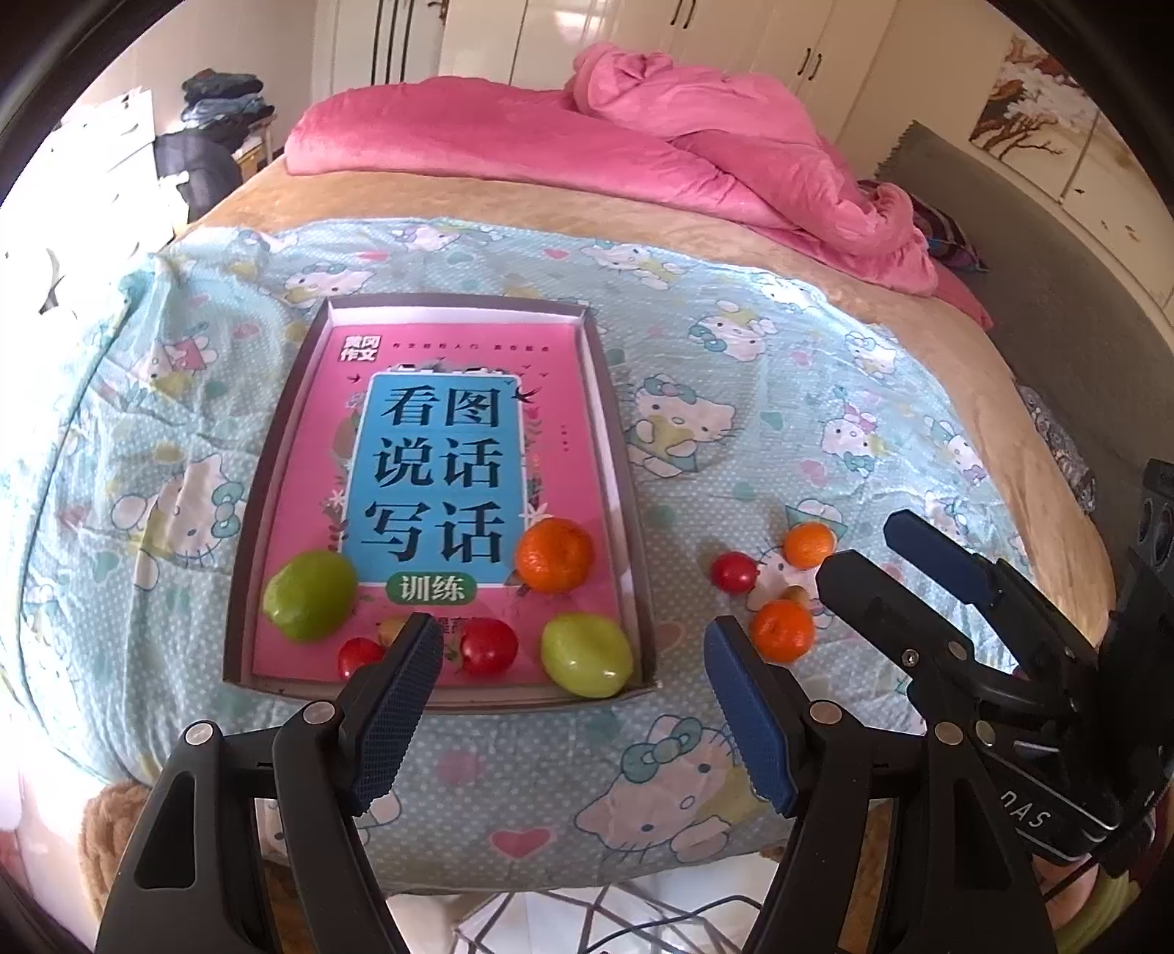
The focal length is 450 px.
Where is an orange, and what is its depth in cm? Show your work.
Position in the image: (556, 551)
Edge pixels: (515, 555), (593, 555)
Size in the image = 593 - 515 = 78 px
Actual size ≈ 4.1 cm
Distance = focal length * actual size / size in the image = 450 * 4.1 / 78 = 23.7 cm
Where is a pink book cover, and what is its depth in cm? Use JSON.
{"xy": [434, 439], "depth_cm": 28.9}
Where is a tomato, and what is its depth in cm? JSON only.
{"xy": [486, 641], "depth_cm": 20.5}
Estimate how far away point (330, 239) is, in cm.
39.7
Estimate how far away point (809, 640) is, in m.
0.26
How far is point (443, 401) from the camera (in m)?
0.31
